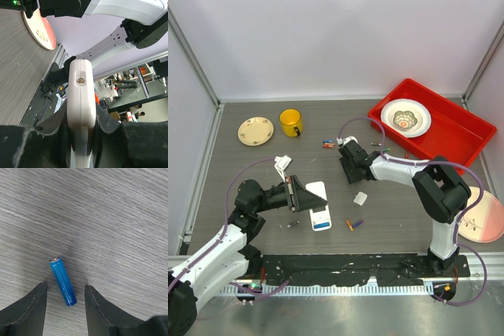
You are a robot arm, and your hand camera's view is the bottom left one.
**Question:** Measure how far the small blue cylindrical battery near 62,282 is from the gripper's fingertips. Answer in inches. Number only.
**Answer:** 0.3

